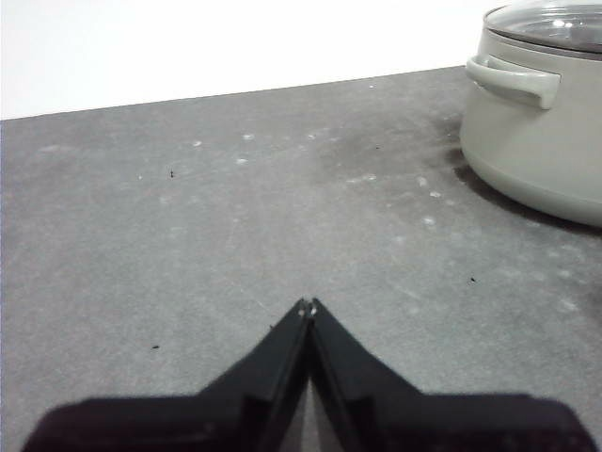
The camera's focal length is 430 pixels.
I want to know how far the surface at (483, 344) is from the camera. Tell me briefly.
Roughly 25.9 cm.

Tell me the distance from the viewpoint to the table located at (236, 236). Tell me briefly.
36.3 cm or so.

Work out whether the surface at (562, 212) or the surface at (279, 324) is the more distant one. Tell me briefly.
The farther one is the surface at (562, 212).

What distance separates the surface at (50, 142) from the camera? Tell me briefly.
Approximately 56.2 cm.

So which is further, the surface at (280, 206) or the surface at (432, 122)? Tell me briefly.
The surface at (432, 122) is the more distant one.

If you measured straight from the surface at (432, 122) to the table located at (236, 236) with a ruler, what would you get? Tell me briefly.
Best guess: 32.6 cm.

What is the direct line distance between the surface at (562, 212) and the surface at (279, 324)? Tell me briefly.
They're about 30.7 cm apart.

